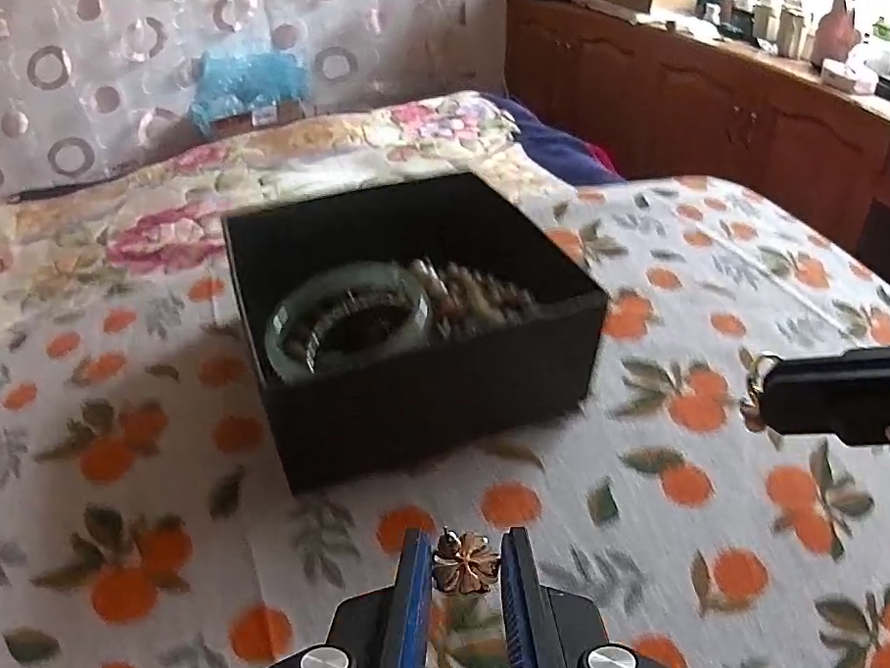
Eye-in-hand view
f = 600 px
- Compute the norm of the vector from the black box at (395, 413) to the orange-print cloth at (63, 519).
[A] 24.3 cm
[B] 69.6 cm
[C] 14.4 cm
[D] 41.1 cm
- [C] 14.4 cm
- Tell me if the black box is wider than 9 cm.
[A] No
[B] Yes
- [B] Yes
